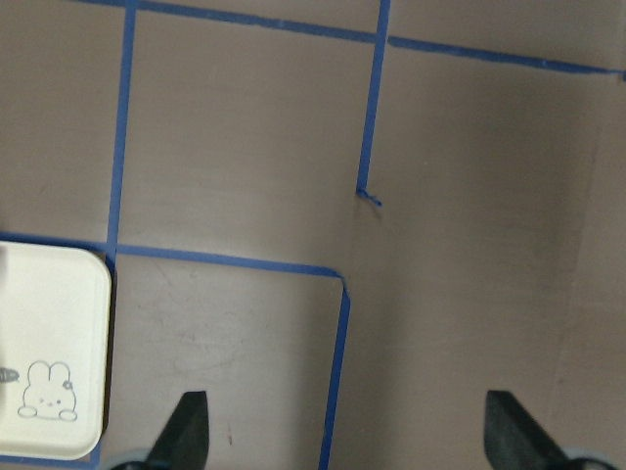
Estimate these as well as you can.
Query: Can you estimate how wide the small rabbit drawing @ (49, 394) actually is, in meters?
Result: It measures about 0.049 meters.
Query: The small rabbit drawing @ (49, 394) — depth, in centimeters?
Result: Depth: 46.6 centimeters.
